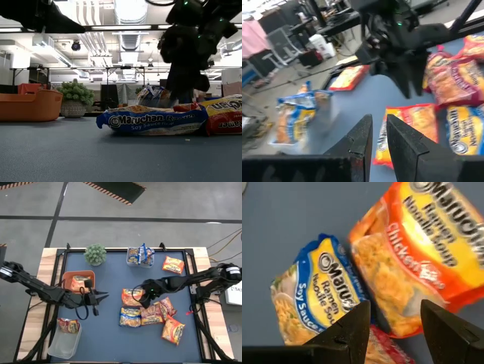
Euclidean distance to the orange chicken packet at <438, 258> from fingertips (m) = 0.053
